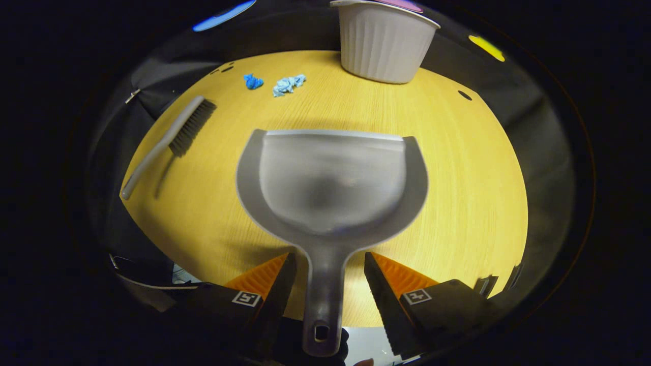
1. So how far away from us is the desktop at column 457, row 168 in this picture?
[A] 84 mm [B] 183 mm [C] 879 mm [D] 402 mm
B
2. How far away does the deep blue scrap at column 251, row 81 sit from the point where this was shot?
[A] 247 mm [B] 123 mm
A
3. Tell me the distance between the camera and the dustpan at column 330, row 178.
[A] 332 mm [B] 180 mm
B
